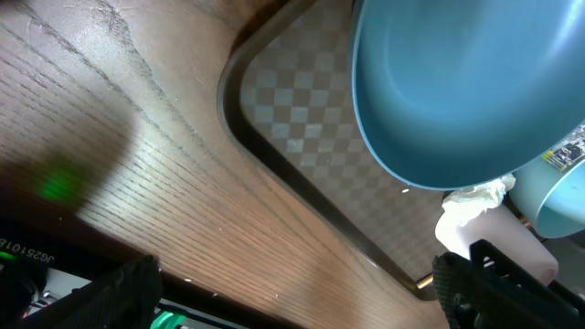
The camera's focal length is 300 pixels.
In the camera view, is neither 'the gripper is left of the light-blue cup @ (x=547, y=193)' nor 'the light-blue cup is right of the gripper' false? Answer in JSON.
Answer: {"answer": "yes"}
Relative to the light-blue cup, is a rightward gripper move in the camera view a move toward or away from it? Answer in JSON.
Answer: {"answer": "toward"}
